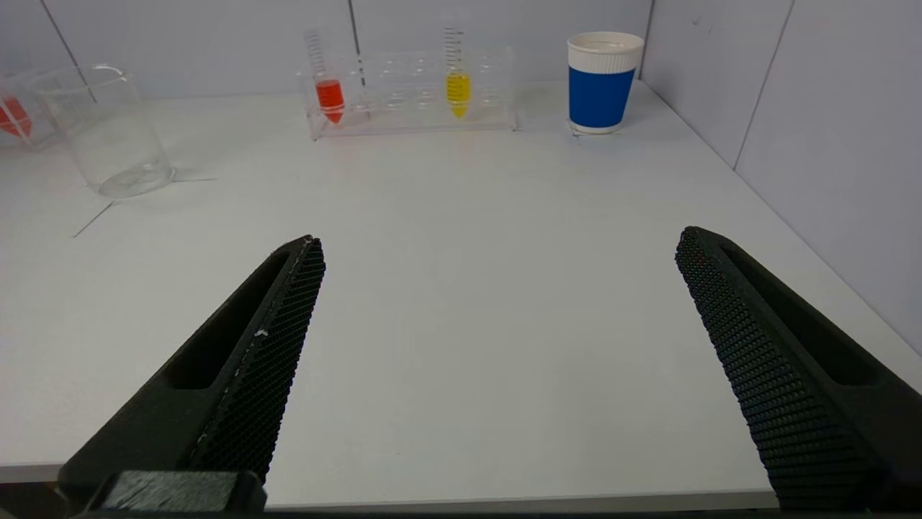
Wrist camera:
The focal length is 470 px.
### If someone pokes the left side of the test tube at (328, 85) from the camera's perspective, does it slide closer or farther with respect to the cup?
closer

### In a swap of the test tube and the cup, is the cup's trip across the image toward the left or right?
left

